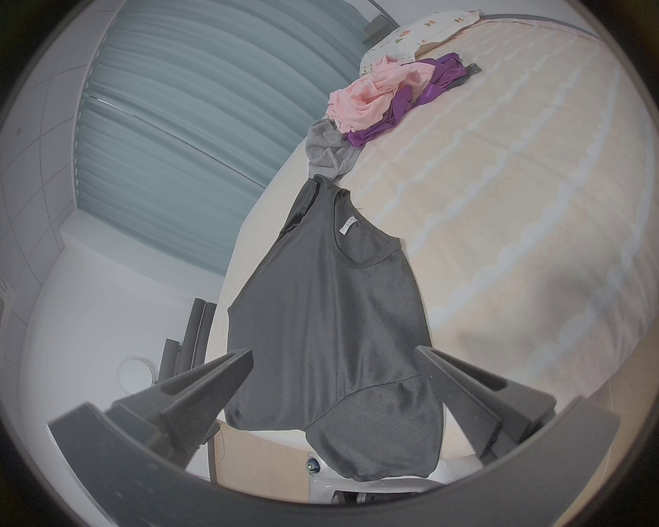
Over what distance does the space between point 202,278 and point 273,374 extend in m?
2.660

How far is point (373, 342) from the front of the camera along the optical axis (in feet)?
0.547

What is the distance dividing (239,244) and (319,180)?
0.995 meters

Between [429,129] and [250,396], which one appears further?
[250,396]

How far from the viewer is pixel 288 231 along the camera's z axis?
0.460 meters

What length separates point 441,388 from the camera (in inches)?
2.40

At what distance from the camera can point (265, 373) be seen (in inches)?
11.47

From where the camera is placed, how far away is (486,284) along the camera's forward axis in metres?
0.113

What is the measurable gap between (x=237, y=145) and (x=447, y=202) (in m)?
1.728

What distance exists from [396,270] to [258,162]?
1692 millimetres

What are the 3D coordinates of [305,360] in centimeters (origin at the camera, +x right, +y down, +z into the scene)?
(-3.2, 13.4, 22.6)

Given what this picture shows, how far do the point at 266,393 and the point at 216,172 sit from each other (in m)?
1.852

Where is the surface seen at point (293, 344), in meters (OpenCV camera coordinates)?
(-0.056, 0.128, 0.263)

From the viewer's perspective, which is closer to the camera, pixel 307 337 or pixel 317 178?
pixel 307 337

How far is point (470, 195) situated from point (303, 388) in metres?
0.302

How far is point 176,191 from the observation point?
4.720 ft

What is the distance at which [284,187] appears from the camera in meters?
0.764

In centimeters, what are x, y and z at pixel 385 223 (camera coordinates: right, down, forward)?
(7.4, -5.2, 22.6)

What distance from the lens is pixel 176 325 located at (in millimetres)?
1727

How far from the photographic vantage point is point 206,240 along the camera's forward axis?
198.6cm

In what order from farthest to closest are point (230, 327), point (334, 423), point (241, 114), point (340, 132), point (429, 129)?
point (241, 114), point (230, 327), point (340, 132), point (429, 129), point (334, 423)

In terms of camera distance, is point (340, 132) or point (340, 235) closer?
point (340, 235)

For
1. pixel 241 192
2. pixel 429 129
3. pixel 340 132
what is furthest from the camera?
pixel 241 192
